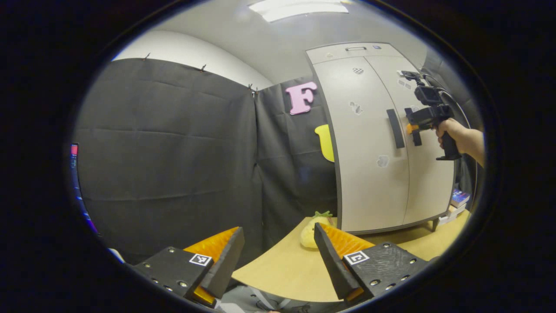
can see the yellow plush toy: Yes.
